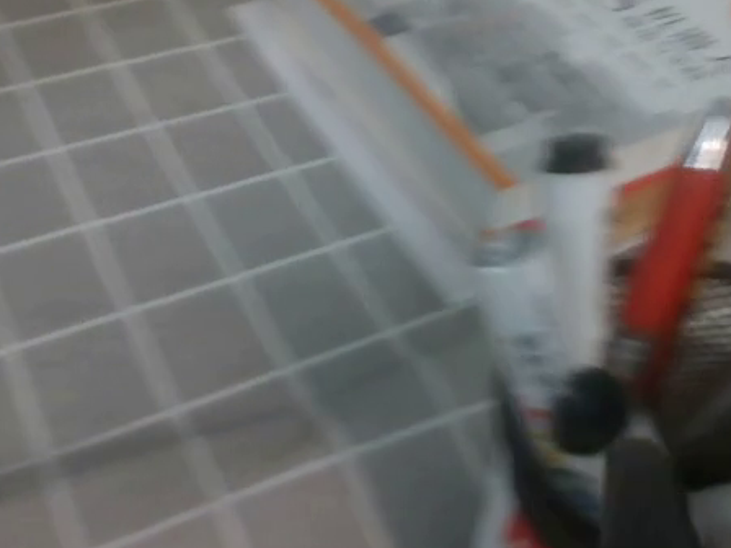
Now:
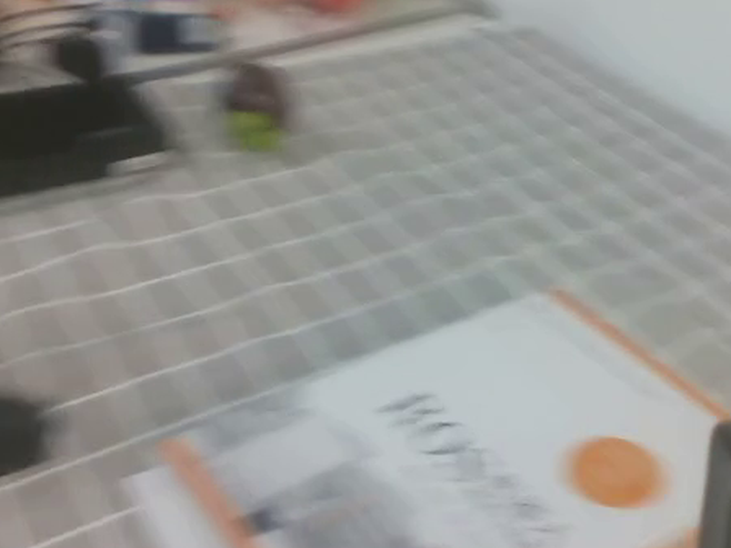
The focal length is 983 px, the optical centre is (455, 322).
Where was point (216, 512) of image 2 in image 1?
[337, 15]
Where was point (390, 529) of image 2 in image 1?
[536, 44]
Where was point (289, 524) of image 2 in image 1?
[422, 31]
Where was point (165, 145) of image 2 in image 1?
out of view
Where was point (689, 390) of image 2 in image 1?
out of view
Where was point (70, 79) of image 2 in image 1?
out of view
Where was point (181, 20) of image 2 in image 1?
out of view
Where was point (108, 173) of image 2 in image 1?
out of view
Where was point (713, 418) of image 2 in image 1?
out of view
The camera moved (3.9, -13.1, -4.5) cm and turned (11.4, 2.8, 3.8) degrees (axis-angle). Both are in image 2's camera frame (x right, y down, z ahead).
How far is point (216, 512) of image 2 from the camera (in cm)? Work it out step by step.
In image 1: (337, 15)
Lens distortion: small
Without the rotation = (337, 15) rotated by (-11.4, -2.8, -3.8) degrees = (280, 228)
Parallax in y = 228 - 512 = -284 px
Pixels from centre = 228 - 322 = -94 px
Depth = (focal length * move down - pixels from centre * move ahead) / parallax = (983 * (-13.1) - (-94) * (-4.5)) / (-284) = (-12877.3 - 423) / (-284) = -13300.3 / (-284) = 46.8 cm
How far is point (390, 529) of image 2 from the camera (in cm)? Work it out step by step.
In image 1: (536, 44)
Lens distortion: small
Without the rotation = (536, 44) rotated by (-11.4, -2.8, -3.8) degrees = (474, 244)
Parallax in y = 244 - 529 = -285 px
Pixels from centre = 244 - 322 = -78 px
Depth = (focal length * move down - pixels from centre * move ahead) / parallax = (983 * (-13.1) - (-78) * (-4.5)) / (-285) = (-12877.3 - 351) / (-285) = -13228.3 / (-285) = 46.4 cm
